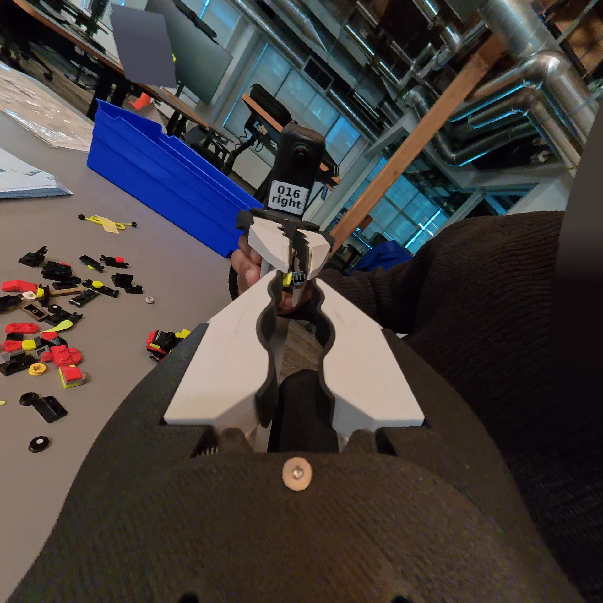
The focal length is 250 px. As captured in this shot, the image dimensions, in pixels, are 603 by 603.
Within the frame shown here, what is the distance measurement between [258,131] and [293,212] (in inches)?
73.67

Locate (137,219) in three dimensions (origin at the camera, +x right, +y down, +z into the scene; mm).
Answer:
(-259, -130, 400)

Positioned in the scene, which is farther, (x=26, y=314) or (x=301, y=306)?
(x=301, y=306)

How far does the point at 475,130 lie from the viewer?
3021 mm

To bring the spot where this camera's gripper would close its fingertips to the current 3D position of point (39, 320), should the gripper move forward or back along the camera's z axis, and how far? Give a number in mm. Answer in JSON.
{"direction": "forward", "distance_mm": 38}

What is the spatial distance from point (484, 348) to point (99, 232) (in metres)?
0.44

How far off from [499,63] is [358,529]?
3891 mm

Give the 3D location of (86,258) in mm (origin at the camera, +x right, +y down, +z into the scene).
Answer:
(-222, -45, 262)

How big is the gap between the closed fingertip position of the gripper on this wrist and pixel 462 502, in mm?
122

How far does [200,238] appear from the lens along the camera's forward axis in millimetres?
484

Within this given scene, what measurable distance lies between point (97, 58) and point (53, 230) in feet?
8.85

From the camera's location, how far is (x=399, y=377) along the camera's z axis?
75 millimetres

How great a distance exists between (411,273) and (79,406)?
391mm

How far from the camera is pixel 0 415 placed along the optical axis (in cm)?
14.2

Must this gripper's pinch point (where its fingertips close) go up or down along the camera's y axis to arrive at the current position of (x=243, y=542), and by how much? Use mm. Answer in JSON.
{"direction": "down", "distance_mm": 54}

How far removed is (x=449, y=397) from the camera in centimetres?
7.0

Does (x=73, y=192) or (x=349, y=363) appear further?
(x=73, y=192)

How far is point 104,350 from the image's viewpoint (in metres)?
0.21

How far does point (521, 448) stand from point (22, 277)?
40.2 centimetres

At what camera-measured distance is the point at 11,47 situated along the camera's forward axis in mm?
1966

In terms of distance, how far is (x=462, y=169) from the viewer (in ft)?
12.38

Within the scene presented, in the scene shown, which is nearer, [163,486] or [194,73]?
[163,486]

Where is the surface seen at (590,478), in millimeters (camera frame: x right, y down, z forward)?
(166, 102, 146)

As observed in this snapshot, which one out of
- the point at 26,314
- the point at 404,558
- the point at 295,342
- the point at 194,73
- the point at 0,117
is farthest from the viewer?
the point at 194,73

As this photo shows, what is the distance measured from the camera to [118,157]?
41.5 cm

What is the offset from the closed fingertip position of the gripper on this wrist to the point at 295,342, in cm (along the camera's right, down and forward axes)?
(-5.1, 33.4, 183.4)

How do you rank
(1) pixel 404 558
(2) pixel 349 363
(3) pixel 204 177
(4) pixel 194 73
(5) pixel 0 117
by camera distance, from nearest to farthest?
(1) pixel 404 558 → (2) pixel 349 363 → (5) pixel 0 117 → (3) pixel 204 177 → (4) pixel 194 73
